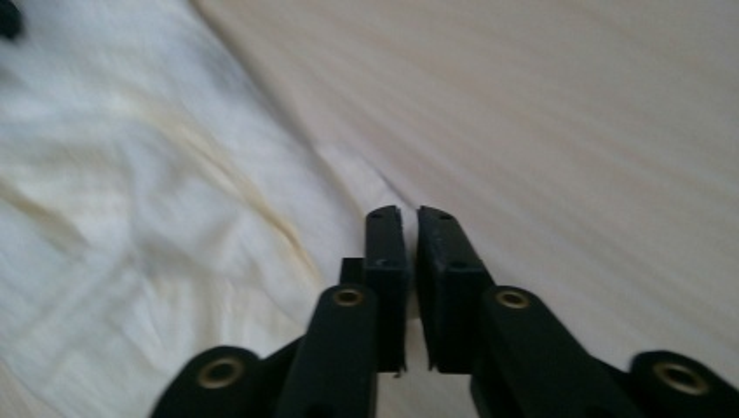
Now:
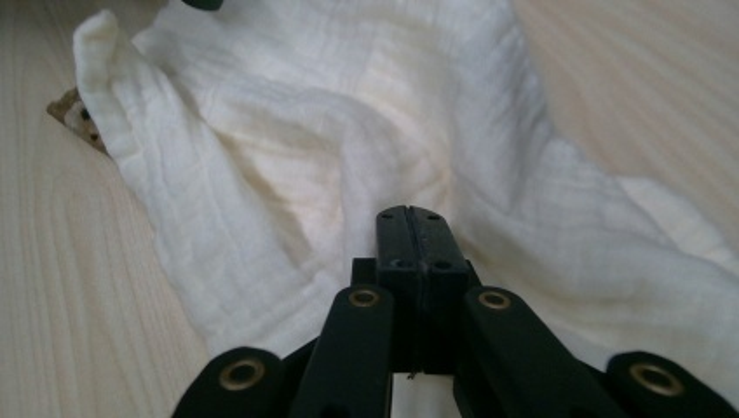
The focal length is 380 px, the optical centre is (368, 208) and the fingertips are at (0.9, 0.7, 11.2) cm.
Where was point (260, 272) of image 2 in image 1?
[26, 263]
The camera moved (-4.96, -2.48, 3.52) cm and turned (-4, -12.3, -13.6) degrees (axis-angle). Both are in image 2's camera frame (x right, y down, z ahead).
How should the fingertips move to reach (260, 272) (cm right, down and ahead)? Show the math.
Match in image 1: (26, 263)
Lens distortion: small
Without the rotation = (26, 263) rotated by (4, 12.3, 13.6) degrees = (151, 169)
Parallax in x = 151 − 260 = -109 px
Pixels from centre = 151 − 368 = -217 px
Depth = (focal length × move right − pixels from centre × move ahead) / parallax = (380 × (-4.96) − (-217) × 3.52) / (-109) = (-1884.8 − (-763.84)) / (-109) = -1120.96 / (-109) = 10.3 cm
Right of the camera = (x − centre x) × depth / focal length = (260 − 368) × 10.3 / 380 = -2.9 cm
Down from the camera = (y − centre y) × depth / focal length = (272 − 208) × 10.3 / 380 = 1.7 cm
Offset = (right, down, depth) − fingertips = (-2.9, 1.7, 10.3) − (0.9, 0.7, 11.2) = (-3.8, 1.0, -0.9) cm
Between the fingers? maybe
